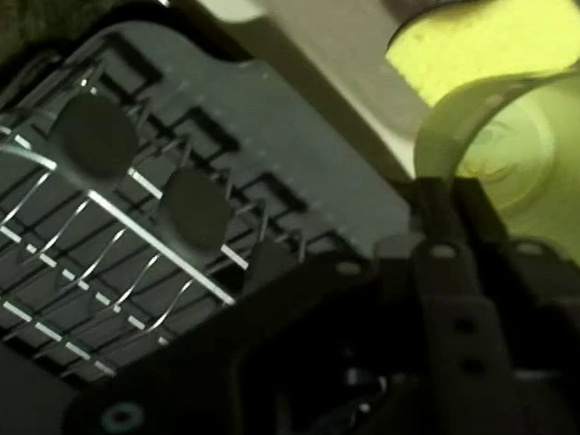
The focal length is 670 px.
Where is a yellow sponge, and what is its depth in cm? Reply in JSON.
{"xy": [519, 31], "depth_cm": 42.1}
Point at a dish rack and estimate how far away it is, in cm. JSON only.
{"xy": [26, 242], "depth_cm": 49.2}
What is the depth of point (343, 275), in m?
0.117
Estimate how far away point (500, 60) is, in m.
0.436
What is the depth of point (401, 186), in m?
0.443
